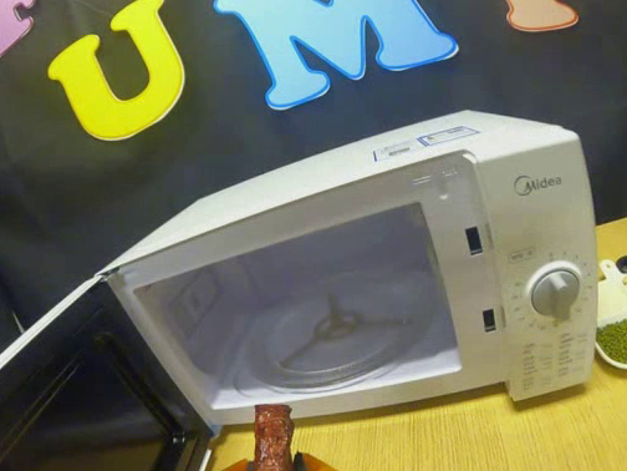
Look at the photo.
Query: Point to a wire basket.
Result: no wire basket in this image
Query: Roughly how far is the point at (x=357, y=376) from the point at (x=325, y=132) in the actual scene, in cm?
Result: 49.7 cm
Query: What is the depth value of the white microwave at (x=538, y=209), in cm?
Result: 22.6 cm
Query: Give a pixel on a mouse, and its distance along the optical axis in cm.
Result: not found
